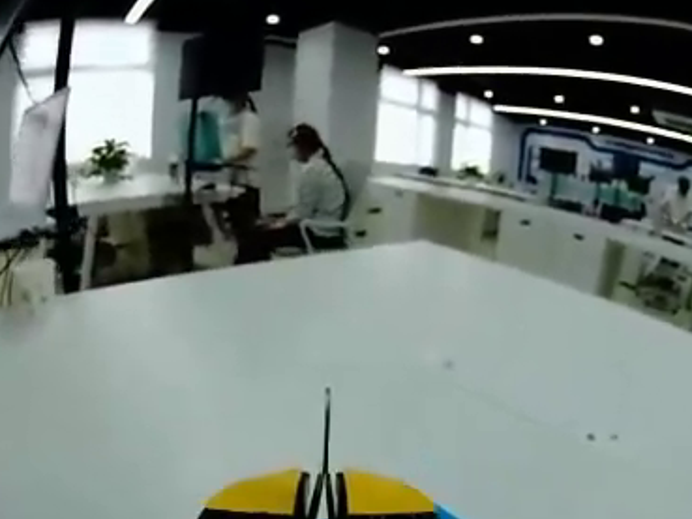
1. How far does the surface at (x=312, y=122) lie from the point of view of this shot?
~4.28 m
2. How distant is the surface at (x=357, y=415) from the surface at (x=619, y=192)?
~5.44 m
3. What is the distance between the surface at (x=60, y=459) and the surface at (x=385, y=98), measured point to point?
~5.79 m
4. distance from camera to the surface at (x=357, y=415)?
~0.36 m
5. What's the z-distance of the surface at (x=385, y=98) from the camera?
~5.39 m
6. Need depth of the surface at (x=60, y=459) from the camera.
~0.23 m
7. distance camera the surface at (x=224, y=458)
~0.28 m
